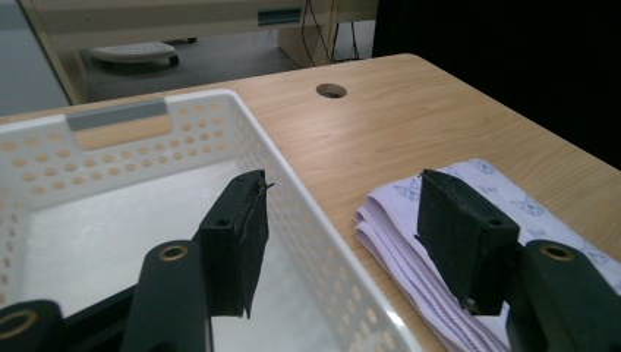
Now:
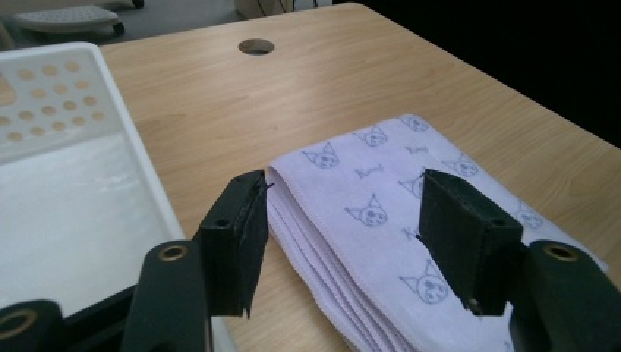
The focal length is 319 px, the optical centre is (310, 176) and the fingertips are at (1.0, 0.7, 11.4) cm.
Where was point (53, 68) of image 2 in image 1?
[202, 108]
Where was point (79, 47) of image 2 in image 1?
[223, 93]
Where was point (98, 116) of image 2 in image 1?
[221, 146]
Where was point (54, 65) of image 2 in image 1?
[203, 106]
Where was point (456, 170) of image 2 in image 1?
[523, 209]
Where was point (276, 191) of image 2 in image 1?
[373, 216]
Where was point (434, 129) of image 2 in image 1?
[500, 172]
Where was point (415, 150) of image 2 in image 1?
[487, 190]
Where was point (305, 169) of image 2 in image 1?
[398, 200]
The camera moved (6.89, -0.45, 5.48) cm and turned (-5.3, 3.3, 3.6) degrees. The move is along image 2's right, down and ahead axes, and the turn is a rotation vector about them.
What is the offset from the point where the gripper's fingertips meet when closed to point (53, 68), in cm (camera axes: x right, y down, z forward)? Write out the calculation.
Match in image 1: (202, 108)
Lens distortion: small
Without the rotation = (202, 108) rotated by (5.3, -3.3, -3.6) degrees = (173, 82)
Disparity in x = 173 − 53 = 120 px
Pixels from centre = 173 − 310 = -137 px
Depth = (focal length × move right − pixels from centre × move ahead) ÷ disparity = (319 × 6.89 − (-137) × 5.48) ÷ 120 = (2197.91 − (-750.76)) ÷ 120 = 2948.67 ÷ 120 = 24.6 cm
Right of the camera ≈ -20.1 cm
Down from the camera ≈ -8.4 cm
Offset = (right, down, depth) − fingertips = (-20.1, -8.4, 24.6) − (1.0, 0.7, 11.4) = (-21.1, -9.1, 13.2) cm
Is that point where the fingertips would close? no
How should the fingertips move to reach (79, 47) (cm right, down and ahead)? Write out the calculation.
Match in image 1: (223, 93)
Lens distortion: small
Without the rotation = (223, 93) rotated by (5.3, -3.3, -3.6) degrees = (194, 65)
Disparity in x = 194 − 79 = 115 px
Pixels from centre = 194 − 310 = -116 px
Depth = (focal length × move right − pixels from centre × move ahead) ÷ disparity = (319 × 6.89 − (-116) × 5.48) ÷ 115 = (2197.91 − (-635.68)) ÷ 115 = 2833.59 ÷ 115 = 24.6 cm
Right of the camera ≈ -18.0 cm
Down from the camera ≈ -10.1 cm
Offset = (right, down, depth) − fingertips = (-18.0, -10.1, 24.6) − (1.0, 0.7, 11.4) = (-19.0, -10.8, 13.2) cm
Is that point where the fingertips would close? no
